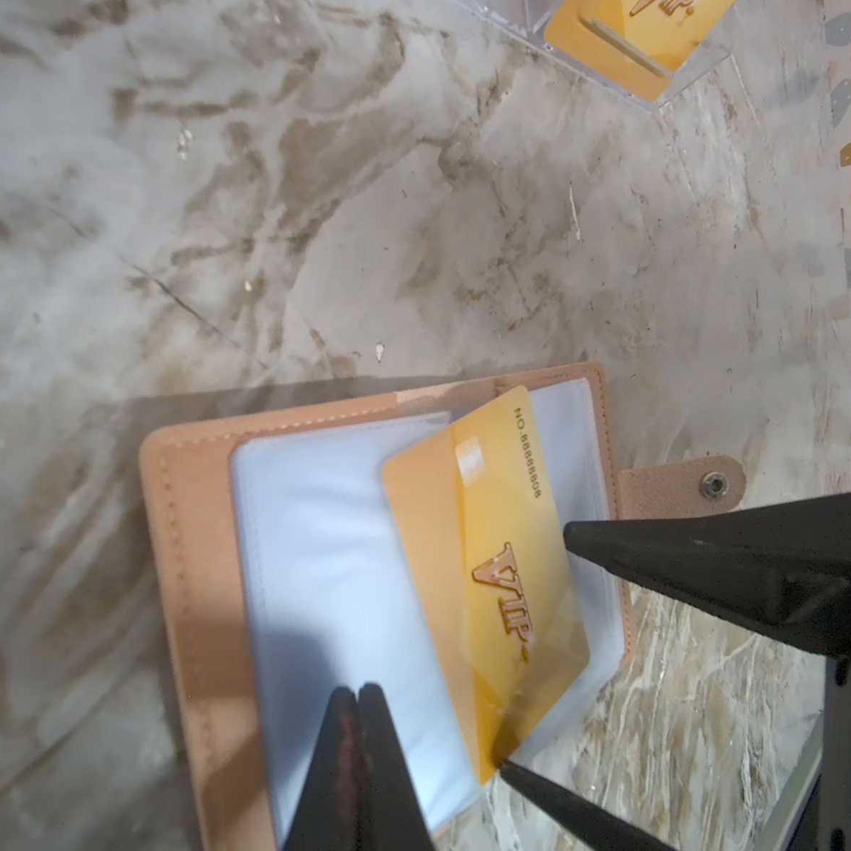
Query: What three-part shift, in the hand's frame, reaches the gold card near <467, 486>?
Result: 2.8 cm to the right, 2.2 cm up and 4.2 cm forward, relative to the hand.
